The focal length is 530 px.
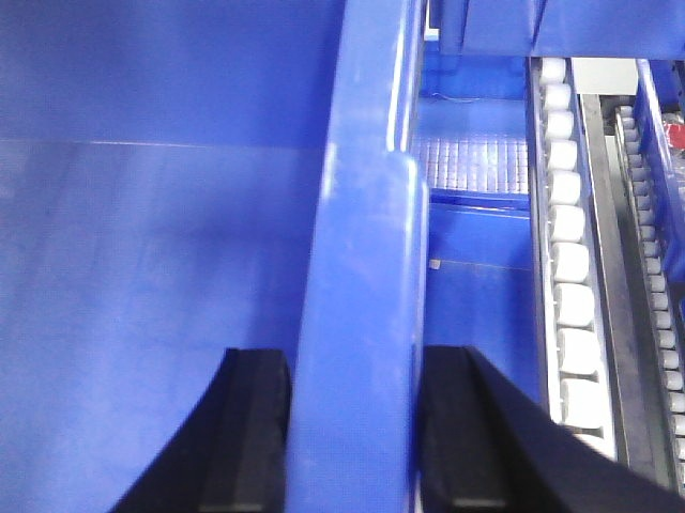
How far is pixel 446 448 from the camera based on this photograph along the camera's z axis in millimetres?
83

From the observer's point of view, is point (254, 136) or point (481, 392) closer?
point (481, 392)

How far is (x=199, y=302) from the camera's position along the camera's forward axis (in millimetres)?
282

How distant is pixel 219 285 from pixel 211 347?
0.112ft

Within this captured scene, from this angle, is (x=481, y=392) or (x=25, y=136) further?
(x=25, y=136)

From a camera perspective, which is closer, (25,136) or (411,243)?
(411,243)

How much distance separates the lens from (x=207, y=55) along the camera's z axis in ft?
0.825

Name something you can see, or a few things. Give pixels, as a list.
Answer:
- gridded floor (471, 160)

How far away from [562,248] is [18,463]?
378 mm

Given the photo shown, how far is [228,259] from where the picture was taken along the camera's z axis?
29.2cm

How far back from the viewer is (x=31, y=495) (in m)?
0.244

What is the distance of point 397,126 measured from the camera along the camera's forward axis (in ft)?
0.397

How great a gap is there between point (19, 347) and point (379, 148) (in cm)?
25.1

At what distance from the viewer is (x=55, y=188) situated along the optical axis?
0.315m

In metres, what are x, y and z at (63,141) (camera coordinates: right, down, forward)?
(-0.169, -0.060, 0.326)

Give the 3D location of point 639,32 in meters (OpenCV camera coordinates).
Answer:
(0.254, -0.177, 0.451)

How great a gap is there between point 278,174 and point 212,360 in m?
0.113

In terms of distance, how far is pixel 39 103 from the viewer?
0.973 feet
